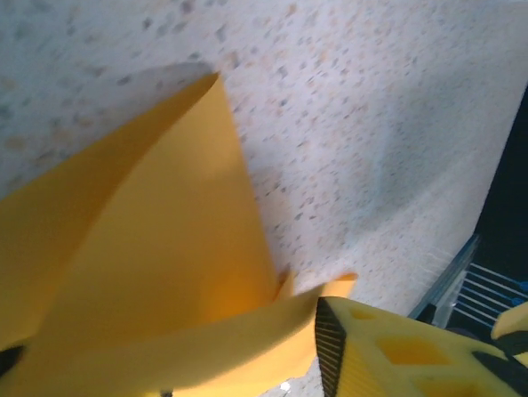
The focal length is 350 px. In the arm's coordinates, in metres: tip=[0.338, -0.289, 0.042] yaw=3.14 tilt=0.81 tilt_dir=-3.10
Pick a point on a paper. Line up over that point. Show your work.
Paper: at (125, 262)
Going straight down, the gripper lands at: (190, 270)
Error right in the image ≈ -0.020 m
Error up in the image ≈ 0.014 m
Image right, in the arm's axes = (cos(yaw), sin(yaw)) = (cos(3.14), sin(3.14)) = (-1.000, 0.002)
Image up, in the arm's axes = (-sin(yaw), cos(yaw)) = (-0.002, -1.000)
Move = error right × image right + error up × image up = -0.020 × (-1.000, 0.002) + 0.014 × (-0.002, -1.000) = (0.020, -0.014) m
New position = tip + move = (0.338, -0.289) + (0.020, -0.014) = (0.358, -0.303) m
Distance to move = √(0.020² + (-0.014)²) = 0.024 m
Lined up before moving (within 0.02 m)? 0.024 ≥ 0.02, so no
